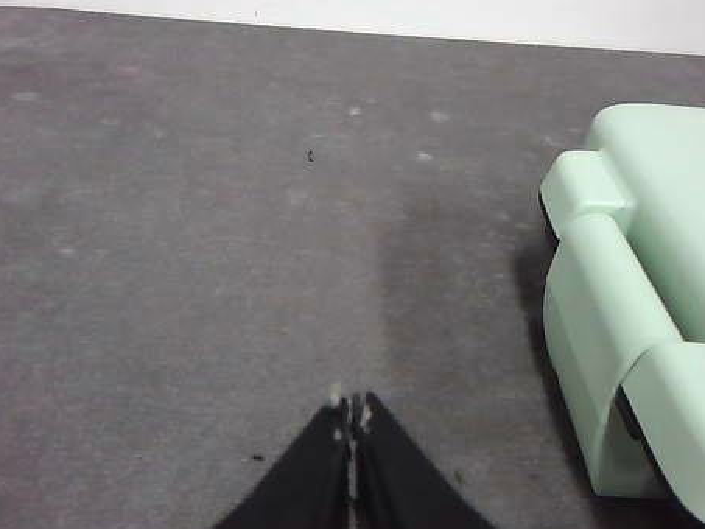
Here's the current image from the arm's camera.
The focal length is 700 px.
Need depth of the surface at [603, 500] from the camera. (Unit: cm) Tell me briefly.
Depth: 25 cm.
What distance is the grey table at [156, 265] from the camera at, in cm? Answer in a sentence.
The grey table at [156, 265] sits about 35 cm away.
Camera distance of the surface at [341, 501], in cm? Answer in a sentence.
The camera is 11 cm from the surface at [341, 501].
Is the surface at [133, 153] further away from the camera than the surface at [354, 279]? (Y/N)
Y
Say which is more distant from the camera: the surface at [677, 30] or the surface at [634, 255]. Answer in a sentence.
It's the surface at [677, 30].
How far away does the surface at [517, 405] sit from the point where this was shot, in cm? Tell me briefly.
Estimated at 29 cm.
